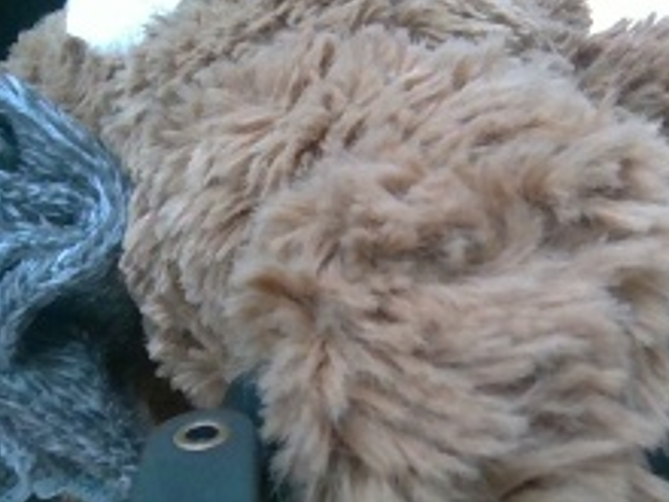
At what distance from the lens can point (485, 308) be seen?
7.0 cm

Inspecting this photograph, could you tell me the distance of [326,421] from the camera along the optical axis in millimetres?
70

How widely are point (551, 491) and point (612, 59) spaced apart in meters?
0.115

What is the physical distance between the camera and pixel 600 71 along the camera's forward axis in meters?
0.149

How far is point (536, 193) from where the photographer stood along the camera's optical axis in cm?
7.5

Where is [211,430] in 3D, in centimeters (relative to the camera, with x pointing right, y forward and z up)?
(-1.4, 7.6, -2.0)

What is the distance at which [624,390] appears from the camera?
2.65 inches

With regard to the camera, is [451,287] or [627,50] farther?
[627,50]

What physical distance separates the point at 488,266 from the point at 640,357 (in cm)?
1.9

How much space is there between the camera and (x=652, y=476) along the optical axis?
0.067m

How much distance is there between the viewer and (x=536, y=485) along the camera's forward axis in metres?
0.066

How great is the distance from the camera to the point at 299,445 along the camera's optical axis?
0.070m

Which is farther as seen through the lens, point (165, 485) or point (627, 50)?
point (627, 50)

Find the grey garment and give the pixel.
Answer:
(22, 272)

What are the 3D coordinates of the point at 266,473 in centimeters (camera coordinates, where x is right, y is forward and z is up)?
(-0.7, 7.2, -2.4)

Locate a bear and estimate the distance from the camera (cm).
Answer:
(472, 363), 6.8 cm

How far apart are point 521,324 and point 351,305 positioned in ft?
0.061

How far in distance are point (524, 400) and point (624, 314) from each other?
0.58 inches
